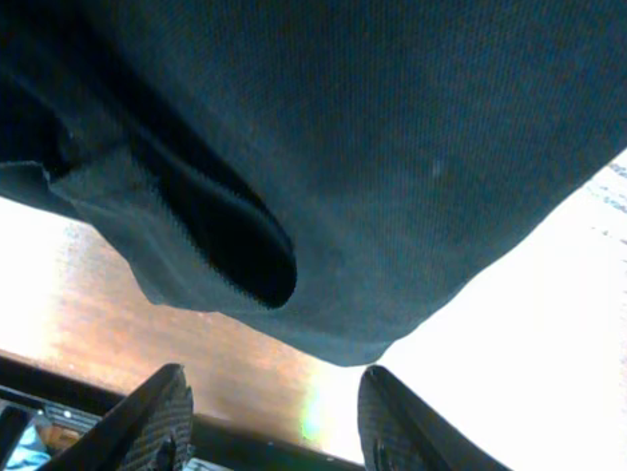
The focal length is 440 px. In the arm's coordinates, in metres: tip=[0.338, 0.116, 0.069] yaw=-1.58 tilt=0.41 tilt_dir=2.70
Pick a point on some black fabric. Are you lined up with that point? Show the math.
Black fabric: at (429, 121)
Where the gripper would land: (297, 258)
Gap right in the image ≈ 0.025 m
Gap up in the image ≈ 0.046 m
Image right, in the arm's axes = (cos(yaw), sin(yaw)) = (cos(-1.58), sin(-1.58)) = (-0.009, -1.000)
Image up, in the arm's axes = (-sin(yaw), cos(yaw)) = (1.000, -0.009)
Move = gap right × image right + gap up × image up = 0.025 × (-0.009, -1.000) + 0.046 × (1.000, -0.009) = (0.046, -0.025) m
Target = tip + move = (0.338, 0.116) + (0.046, -0.025) = (0.384, 0.091) m
Length of the move = √(0.046² + (-0.025)²) = 0.052 m
Lined up (within 0.02 m)? 0.052 ≥ 0.02, so no
